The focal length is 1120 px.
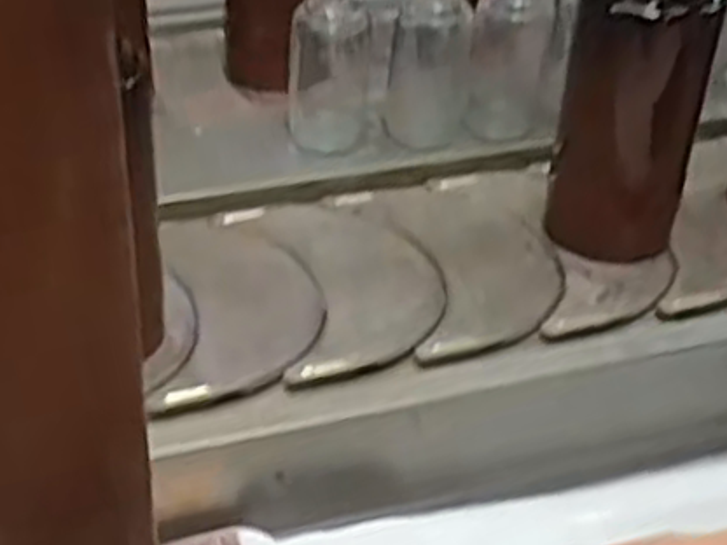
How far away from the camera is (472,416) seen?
592 millimetres

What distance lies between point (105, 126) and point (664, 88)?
0.519 m

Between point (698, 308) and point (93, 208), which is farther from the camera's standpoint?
point (698, 308)

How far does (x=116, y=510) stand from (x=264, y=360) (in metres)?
0.368

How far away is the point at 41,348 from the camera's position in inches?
8.26

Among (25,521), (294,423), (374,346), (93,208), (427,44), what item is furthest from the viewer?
(427,44)

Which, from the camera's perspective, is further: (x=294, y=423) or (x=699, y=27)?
(x=699, y=27)

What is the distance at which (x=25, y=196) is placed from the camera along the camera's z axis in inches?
7.62

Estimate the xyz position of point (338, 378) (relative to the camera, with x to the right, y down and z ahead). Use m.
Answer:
(-0.014, 0.057, 0.597)

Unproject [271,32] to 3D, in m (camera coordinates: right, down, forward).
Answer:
(-0.068, -0.174, 0.826)

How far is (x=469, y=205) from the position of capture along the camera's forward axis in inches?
29.65

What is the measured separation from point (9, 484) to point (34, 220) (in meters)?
0.060

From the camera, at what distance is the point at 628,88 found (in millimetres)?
664

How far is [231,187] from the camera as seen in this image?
2.437ft

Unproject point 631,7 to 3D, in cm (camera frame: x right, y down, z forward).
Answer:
(14.7, -14.5, 64.0)

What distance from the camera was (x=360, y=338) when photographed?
2.042ft

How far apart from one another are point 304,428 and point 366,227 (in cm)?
19.6

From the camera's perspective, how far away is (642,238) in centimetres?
70.6

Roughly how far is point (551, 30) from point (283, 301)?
0.292 meters

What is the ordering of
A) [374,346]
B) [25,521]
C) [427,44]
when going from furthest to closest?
[427,44], [374,346], [25,521]

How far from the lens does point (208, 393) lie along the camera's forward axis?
584mm

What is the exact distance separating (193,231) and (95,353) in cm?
49.8
